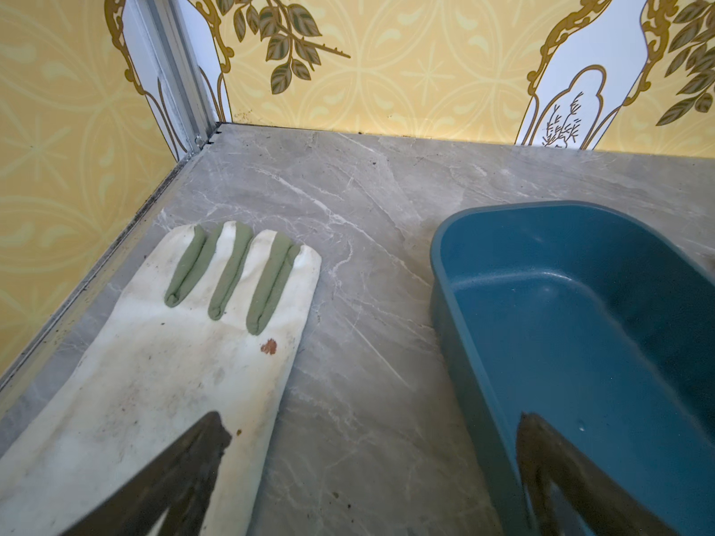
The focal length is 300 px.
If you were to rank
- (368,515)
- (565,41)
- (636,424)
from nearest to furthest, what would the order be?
(368,515), (636,424), (565,41)

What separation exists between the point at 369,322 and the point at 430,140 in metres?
0.289

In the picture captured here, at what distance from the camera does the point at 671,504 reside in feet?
0.504

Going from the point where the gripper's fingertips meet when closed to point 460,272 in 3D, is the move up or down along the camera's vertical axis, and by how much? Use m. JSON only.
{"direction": "up", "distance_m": 0.045}

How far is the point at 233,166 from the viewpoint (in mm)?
350

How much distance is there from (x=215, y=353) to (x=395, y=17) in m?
0.391

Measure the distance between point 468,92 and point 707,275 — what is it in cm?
33.0

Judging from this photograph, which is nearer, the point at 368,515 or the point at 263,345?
the point at 368,515

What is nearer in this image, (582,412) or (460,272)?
(582,412)

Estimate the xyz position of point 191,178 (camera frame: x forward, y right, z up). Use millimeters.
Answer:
(332, -181, 92)

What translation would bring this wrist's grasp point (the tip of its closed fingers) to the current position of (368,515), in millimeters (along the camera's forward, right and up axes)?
(57, 3, -68)

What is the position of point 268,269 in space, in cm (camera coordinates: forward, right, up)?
(23.6, -6.9, -0.1)

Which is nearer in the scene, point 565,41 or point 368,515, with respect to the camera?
point 368,515

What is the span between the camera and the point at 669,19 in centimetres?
33.2

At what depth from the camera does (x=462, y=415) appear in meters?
0.181

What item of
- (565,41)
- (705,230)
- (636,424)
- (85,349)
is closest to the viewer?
(636,424)

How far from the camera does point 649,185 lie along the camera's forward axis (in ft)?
1.158

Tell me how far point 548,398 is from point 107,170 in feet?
1.427

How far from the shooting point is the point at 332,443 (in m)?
0.173

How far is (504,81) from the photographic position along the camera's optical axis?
38.9 centimetres

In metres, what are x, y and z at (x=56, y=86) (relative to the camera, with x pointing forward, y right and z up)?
(0.259, -0.257, 0.145)

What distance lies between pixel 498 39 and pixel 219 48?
1.157 ft

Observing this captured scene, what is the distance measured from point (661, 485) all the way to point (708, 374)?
0.068 metres

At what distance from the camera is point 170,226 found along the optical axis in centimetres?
28.3

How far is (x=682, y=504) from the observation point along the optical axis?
15.4cm

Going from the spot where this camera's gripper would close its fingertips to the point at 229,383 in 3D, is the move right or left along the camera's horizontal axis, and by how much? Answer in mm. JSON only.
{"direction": "left", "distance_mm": 80}

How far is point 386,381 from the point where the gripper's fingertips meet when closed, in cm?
10.3
